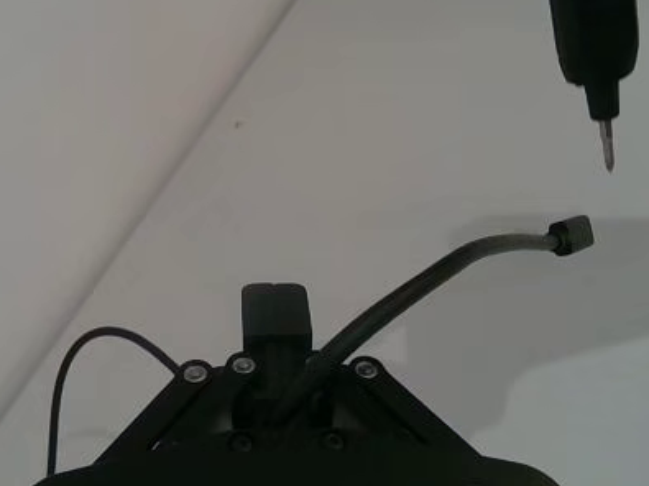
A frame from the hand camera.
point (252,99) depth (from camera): 62.3 centimetres
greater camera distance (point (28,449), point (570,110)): point (570,110)
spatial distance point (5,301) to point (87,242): 8.9 centimetres
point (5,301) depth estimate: 42.7 centimetres
